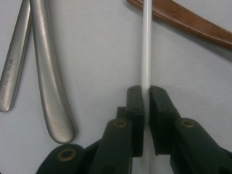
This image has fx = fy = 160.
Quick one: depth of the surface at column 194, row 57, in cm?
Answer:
10.5 centimetres
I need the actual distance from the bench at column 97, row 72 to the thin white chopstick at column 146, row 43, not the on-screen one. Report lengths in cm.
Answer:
4.0 centimetres
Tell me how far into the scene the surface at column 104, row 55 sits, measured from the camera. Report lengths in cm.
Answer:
11.4 centimetres
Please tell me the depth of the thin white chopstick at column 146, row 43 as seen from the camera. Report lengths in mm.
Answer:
110 millimetres
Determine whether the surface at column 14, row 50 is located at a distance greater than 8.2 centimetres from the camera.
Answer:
yes
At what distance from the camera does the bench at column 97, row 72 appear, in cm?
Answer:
11.5 centimetres
